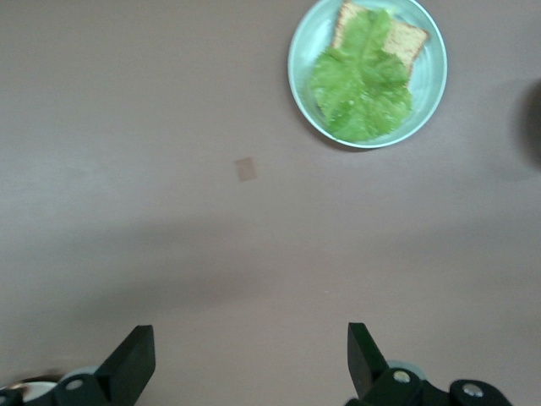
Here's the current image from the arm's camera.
Operator: What's the left/right, up/down, in/out move that gets the jaws onto the green bowl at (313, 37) in millimetres?
Robot: Right: 60 millimeters, up: 253 millimeters, forward: 270 millimeters.
